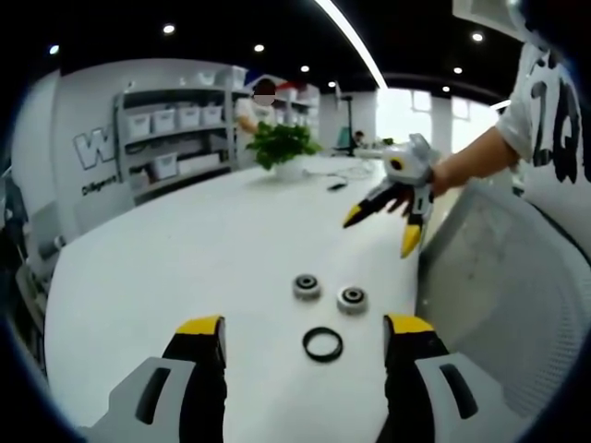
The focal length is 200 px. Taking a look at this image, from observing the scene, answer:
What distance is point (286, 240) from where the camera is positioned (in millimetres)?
428

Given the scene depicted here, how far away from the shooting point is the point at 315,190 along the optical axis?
2.577 feet

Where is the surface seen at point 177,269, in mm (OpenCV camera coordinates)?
(-247, 86, 331)

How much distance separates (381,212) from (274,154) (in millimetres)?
562

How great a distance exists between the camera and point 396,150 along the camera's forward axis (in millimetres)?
267

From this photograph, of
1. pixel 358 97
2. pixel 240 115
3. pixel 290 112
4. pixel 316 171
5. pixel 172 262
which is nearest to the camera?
pixel 172 262

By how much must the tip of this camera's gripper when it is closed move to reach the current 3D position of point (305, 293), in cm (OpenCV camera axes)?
(0.2, 3.4, 14.5)

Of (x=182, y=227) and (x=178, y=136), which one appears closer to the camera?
(x=182, y=227)

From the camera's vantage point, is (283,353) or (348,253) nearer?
(283,353)

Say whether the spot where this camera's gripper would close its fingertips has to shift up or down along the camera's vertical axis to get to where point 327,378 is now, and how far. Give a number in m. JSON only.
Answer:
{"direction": "down", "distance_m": 0.098}

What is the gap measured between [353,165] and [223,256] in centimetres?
127.0

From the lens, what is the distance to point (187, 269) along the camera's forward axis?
0.335 meters

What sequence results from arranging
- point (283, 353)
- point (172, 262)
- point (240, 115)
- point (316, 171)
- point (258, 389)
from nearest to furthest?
point (258, 389) < point (283, 353) < point (172, 262) < point (316, 171) < point (240, 115)

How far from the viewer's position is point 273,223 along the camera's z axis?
0.511 metres

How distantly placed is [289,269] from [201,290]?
0.510ft

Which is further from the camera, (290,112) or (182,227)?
(290,112)

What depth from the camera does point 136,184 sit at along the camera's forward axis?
5.377 ft

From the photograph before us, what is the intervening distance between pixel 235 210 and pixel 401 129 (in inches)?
201.42

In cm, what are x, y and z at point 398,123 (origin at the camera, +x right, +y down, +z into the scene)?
(250.3, -268.3, 410.5)

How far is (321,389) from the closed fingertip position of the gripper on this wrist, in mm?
110

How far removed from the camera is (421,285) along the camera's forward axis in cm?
31.6

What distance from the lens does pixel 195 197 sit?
0.828 m

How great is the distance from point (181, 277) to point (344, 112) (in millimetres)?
5382

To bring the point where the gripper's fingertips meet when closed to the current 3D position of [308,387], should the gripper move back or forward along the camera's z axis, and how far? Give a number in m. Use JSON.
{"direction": "forward", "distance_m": 0.034}

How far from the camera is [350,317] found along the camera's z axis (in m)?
0.234

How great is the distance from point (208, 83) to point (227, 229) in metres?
2.463

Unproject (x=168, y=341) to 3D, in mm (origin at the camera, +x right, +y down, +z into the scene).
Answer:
(-177, 153, 184)
